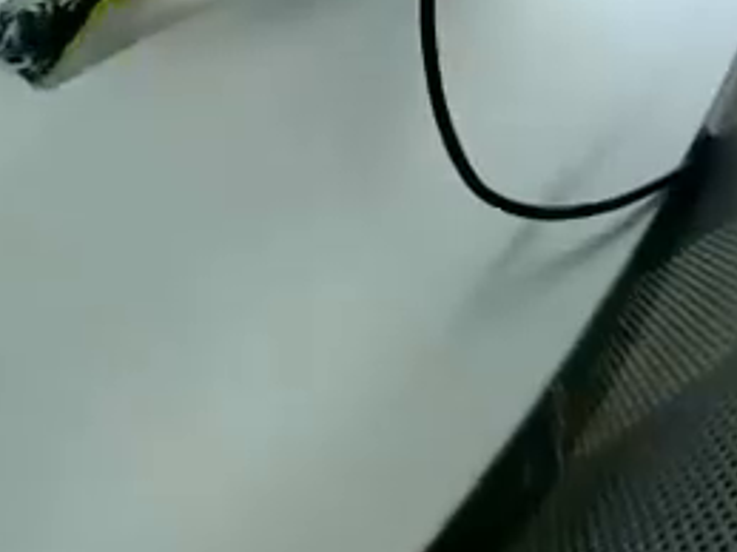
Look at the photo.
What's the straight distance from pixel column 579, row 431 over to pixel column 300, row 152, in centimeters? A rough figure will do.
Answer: approx 14 centimeters
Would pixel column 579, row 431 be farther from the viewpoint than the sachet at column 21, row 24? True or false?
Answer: false
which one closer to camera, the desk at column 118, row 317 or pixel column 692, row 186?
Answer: Going with the desk at column 118, row 317.
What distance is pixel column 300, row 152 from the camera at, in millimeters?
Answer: Approximately 219 millimeters.
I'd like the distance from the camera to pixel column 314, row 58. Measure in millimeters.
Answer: Its depth is about 263 millimeters.
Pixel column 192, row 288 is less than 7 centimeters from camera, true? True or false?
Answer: false
